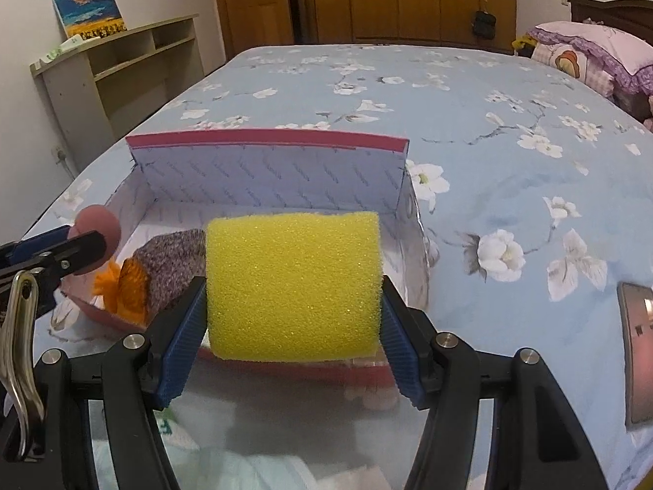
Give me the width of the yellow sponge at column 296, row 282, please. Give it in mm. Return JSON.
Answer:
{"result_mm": 64}
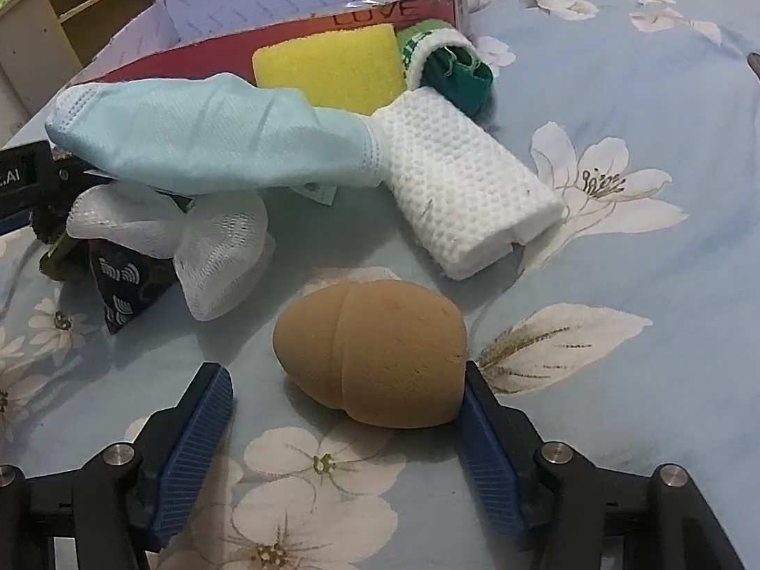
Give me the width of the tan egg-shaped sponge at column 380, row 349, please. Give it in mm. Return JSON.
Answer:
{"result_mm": 50}
